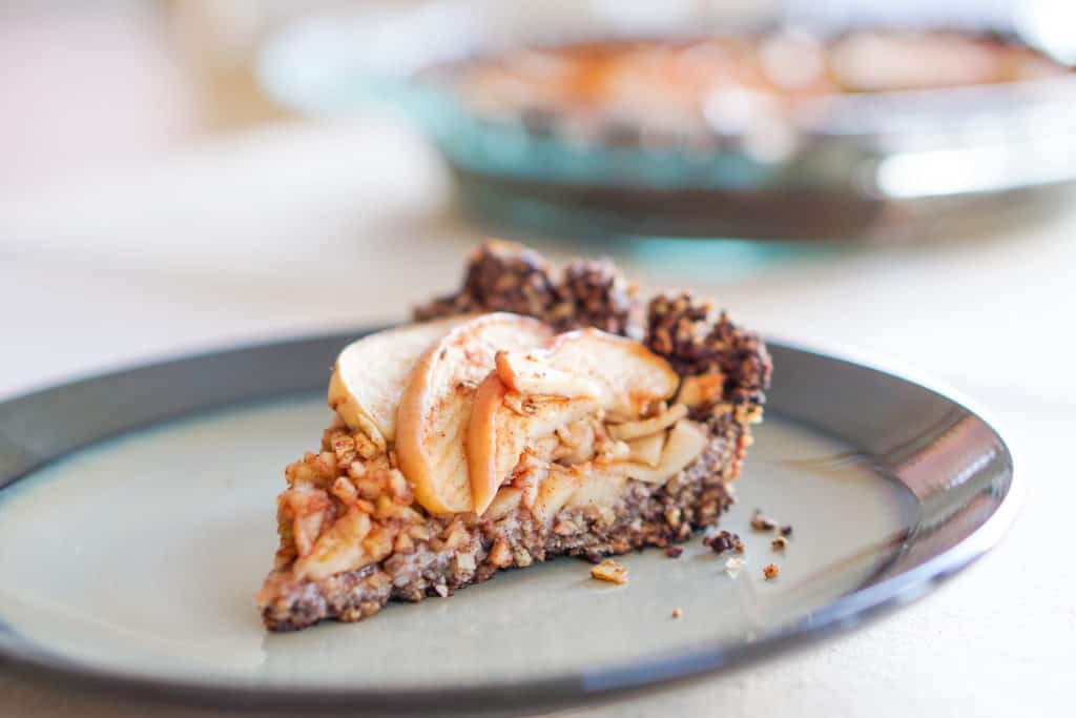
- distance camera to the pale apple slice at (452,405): 39.7 cm
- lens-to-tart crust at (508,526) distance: 39.3 cm
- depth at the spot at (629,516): 40.5 cm
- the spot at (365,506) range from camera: 37.9 cm
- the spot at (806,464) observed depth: 42.6 cm
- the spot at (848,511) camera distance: 40.0 cm
